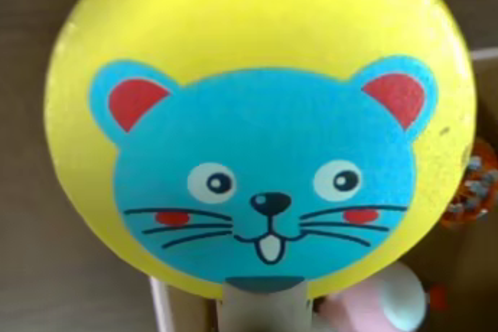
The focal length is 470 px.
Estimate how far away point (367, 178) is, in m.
0.075
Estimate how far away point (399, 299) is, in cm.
25.1
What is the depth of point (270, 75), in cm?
6.6
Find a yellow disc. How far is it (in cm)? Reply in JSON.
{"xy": [260, 107], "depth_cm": 6.8}
